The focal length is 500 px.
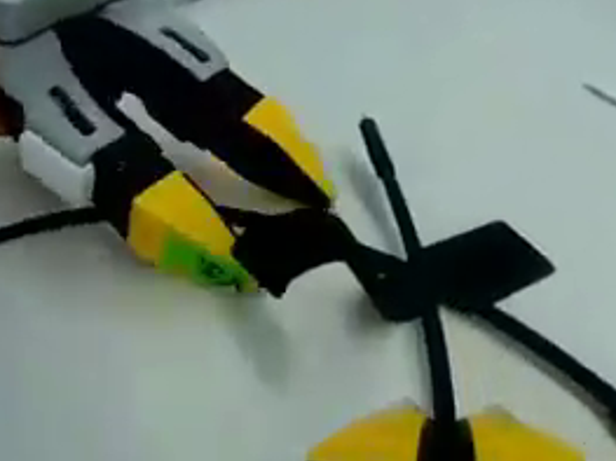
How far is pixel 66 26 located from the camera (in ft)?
0.544

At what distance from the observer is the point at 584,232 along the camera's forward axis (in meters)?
0.175

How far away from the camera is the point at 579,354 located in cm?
13.2

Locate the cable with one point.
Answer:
(432, 342)

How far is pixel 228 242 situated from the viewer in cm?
15.7

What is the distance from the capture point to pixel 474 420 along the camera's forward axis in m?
0.109

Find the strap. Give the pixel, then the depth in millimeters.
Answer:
(483,267), 163 millimeters

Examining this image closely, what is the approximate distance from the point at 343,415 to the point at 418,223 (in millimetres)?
88

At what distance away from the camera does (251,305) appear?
160 millimetres

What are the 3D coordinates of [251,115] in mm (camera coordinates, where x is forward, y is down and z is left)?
(184, -43, 22)

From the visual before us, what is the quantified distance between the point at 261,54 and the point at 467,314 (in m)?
0.257

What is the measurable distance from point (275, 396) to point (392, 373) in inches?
1.34

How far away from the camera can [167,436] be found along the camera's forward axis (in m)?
0.124

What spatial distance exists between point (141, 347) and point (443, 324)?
0.314ft

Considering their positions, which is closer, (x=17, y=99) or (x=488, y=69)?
(x=17, y=99)

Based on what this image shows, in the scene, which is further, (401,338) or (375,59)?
(375,59)

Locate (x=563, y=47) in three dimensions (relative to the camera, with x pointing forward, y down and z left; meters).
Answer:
(0.357, -0.156, -0.212)

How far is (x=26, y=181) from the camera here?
22.3 cm

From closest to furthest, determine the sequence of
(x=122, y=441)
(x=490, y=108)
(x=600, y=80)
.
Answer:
1. (x=122, y=441)
2. (x=490, y=108)
3. (x=600, y=80)
